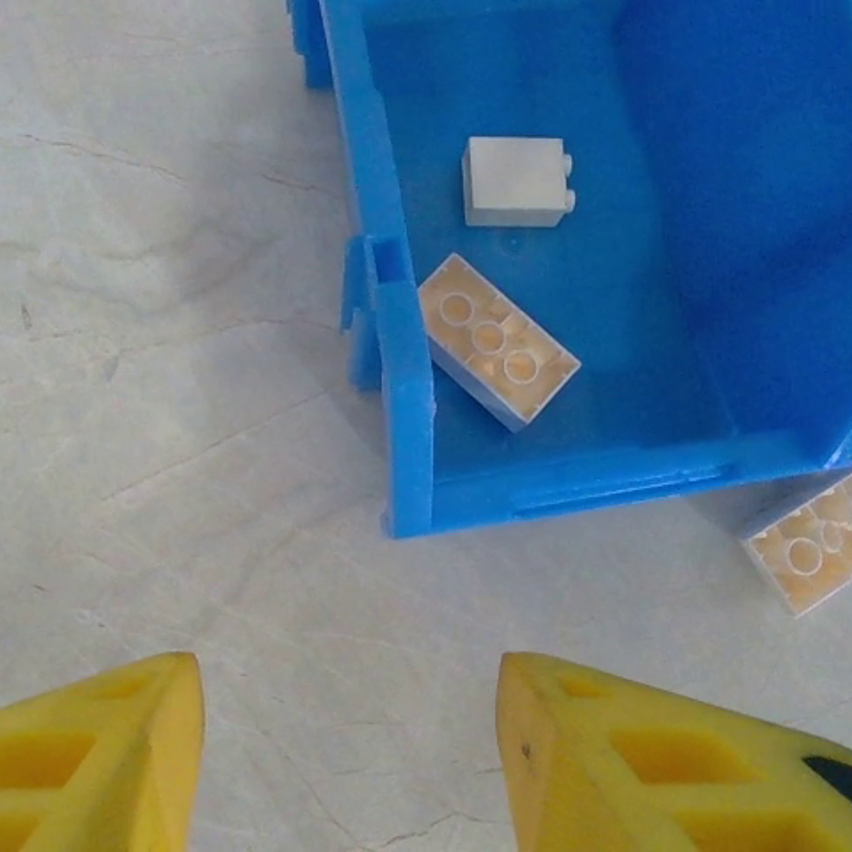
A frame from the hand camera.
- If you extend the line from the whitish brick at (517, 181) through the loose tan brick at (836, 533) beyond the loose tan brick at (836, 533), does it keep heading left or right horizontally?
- right
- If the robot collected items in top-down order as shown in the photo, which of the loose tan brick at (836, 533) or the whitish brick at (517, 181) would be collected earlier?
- the whitish brick
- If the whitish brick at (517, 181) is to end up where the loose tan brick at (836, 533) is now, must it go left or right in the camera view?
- right
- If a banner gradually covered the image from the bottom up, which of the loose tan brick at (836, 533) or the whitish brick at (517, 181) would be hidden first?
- the loose tan brick
